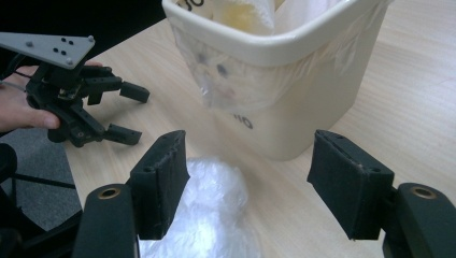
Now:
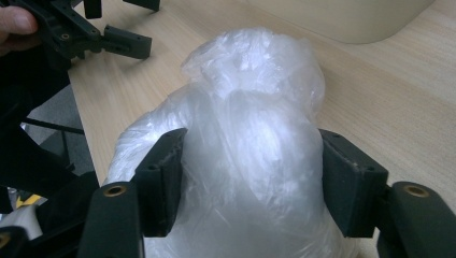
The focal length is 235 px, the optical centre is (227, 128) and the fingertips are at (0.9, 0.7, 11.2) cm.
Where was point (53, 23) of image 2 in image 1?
[73, 124]
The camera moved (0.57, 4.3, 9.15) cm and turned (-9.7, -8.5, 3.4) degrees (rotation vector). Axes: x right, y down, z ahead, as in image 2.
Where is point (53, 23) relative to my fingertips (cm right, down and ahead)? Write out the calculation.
In image 1: (73, 124)
Lens distortion: small
Without the rotation = (73, 124) rotated by (9.7, 8.5, -3.4) degrees = (116, 93)
Shift in y = 93 - 23 = 70 px
Pixels from centre = 93 - 128 = -35 px
Depth = (focal length * move down - pixels from centre * move ahead) / shift = (235 * 4.3 - (-35) * 9.15) / 70 = (1010.5 - (-320.25)) / 70 = 1330.75 / 70 = 19.0 cm
Right of the camera: about -14.3 cm
Down from the camera: about -8.7 cm
From the fingertips = (right, down, depth) - fingertips = (-14.3, -8.7, 19.0) - (0.9, 0.7, 11.2) = (-15.2, -9.4, 7.8) cm
Between the fingers? no
